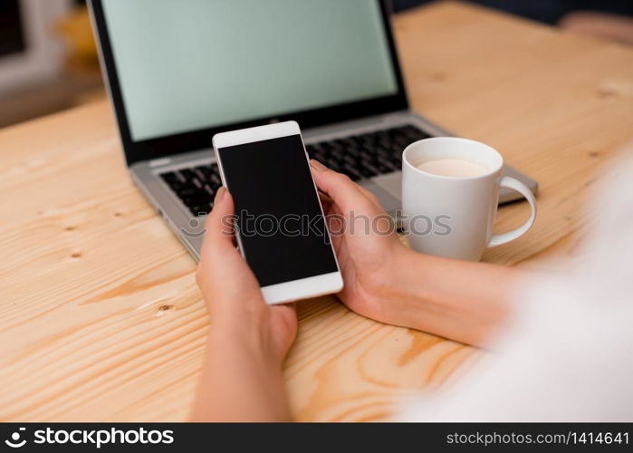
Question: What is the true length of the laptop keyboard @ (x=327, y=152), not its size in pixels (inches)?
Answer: 9.9 inches

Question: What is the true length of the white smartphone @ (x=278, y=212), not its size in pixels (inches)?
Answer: 5.6 inches

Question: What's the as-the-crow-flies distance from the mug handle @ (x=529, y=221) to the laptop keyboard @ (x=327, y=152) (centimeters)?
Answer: 24.4 centimeters

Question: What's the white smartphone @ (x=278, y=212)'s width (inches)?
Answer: 2.8 inches

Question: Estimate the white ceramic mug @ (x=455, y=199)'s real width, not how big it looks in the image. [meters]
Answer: 0.102 meters

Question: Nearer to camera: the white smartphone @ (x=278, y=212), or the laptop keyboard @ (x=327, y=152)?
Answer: the white smartphone

